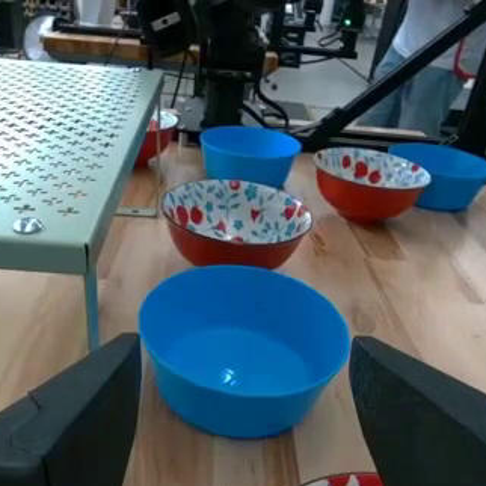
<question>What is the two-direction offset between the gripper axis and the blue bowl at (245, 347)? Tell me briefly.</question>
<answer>You'd move 1.3 centimeters to the right and 10.2 centimeters down.</answer>
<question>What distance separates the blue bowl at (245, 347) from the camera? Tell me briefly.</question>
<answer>Around 32.9 centimeters.</answer>
